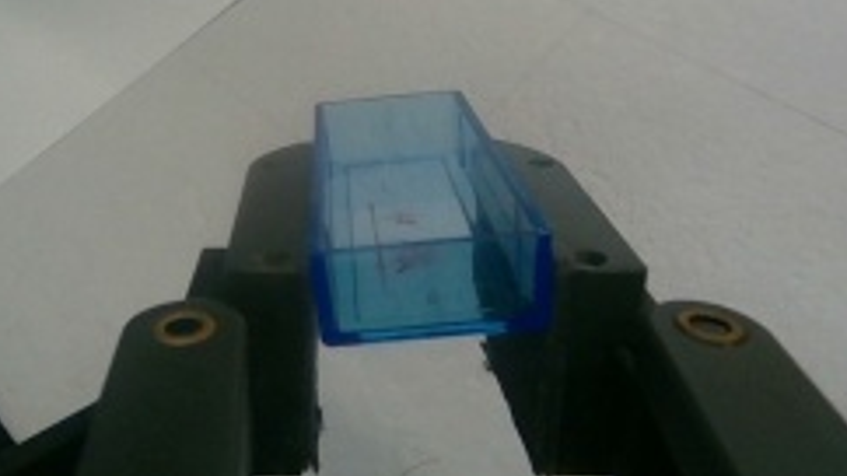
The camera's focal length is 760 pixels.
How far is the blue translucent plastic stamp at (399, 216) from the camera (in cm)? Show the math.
Real span ≈ 2.5 cm
Edges: (313, 222), (536, 209)
Apparent span = sqrt((536 - 313)^2 + (222 - 209)^2) = 223 px
Depth = focal length * real span / apparent span = 760 * 2.5 / 223 = 8.5 cm
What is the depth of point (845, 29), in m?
0.216
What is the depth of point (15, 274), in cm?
21.4
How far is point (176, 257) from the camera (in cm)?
20.9
